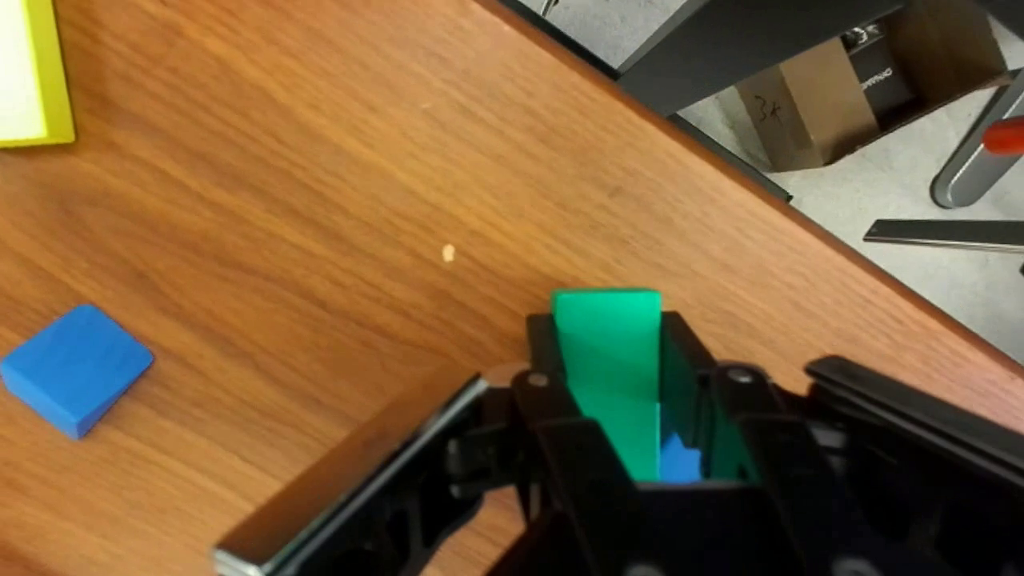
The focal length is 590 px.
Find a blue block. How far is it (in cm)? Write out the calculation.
Pixel: (73, 369)
Edges: (39, 332), (113, 402)
Apparent size = √((113 − 39)² + (402 − 332)²) = 102 px
Actual size ≈ 3.1 cm
Depth = focal length × actual size / apparent size = 590 × 3.1 / 102 = 17.9 cm
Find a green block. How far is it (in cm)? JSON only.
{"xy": [606, 318], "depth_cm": 16.1}
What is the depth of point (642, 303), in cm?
16.0
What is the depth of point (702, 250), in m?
0.204
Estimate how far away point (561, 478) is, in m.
0.089
